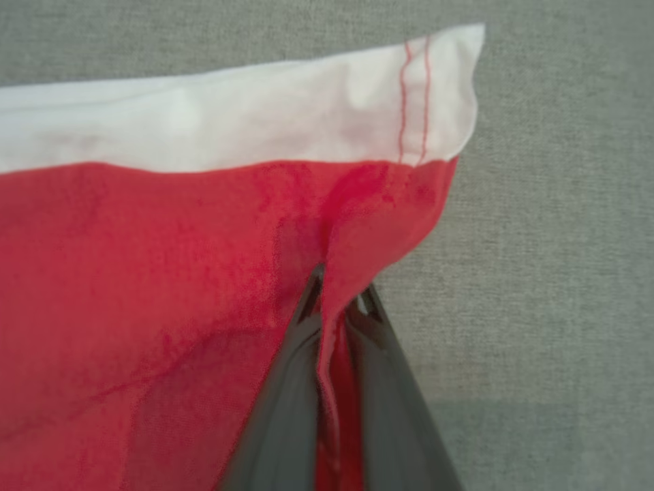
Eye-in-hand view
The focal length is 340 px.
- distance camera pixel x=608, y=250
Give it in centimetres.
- It's 12 centimetres away.
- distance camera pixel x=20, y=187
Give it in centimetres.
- It's 10 centimetres away.
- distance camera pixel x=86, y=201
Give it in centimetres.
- It's 10 centimetres away.
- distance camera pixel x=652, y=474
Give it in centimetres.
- It's 12 centimetres away.
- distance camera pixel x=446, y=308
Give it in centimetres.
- It's 11 centimetres away.
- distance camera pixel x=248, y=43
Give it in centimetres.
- It's 11 centimetres away.
